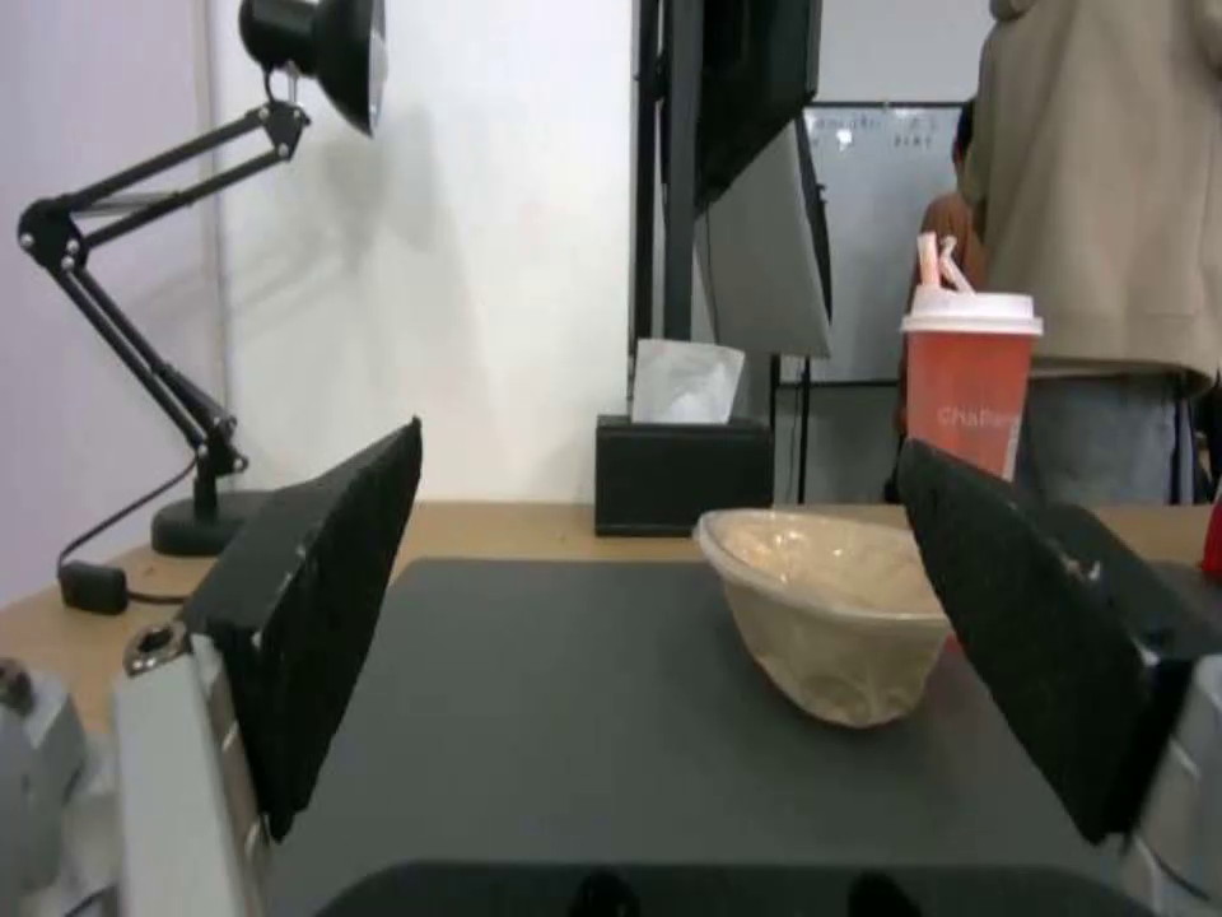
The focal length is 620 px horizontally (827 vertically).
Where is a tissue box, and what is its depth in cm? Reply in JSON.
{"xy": [660, 473], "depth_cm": 67.5}
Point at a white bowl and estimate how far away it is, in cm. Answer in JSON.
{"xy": [821, 641], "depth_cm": 31.1}
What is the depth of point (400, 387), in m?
0.819
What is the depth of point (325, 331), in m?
0.812
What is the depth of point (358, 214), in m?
0.802
